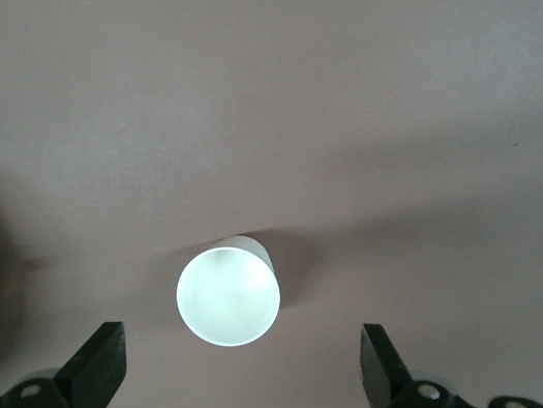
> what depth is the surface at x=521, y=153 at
That's 35.9 cm.
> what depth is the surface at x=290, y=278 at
That's 38.2 cm.
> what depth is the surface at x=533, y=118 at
That's 35.4 cm.
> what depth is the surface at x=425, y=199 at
That's 36.7 cm.
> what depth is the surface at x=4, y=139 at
That's 37.1 cm.
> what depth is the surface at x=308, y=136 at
That's 36.2 cm.
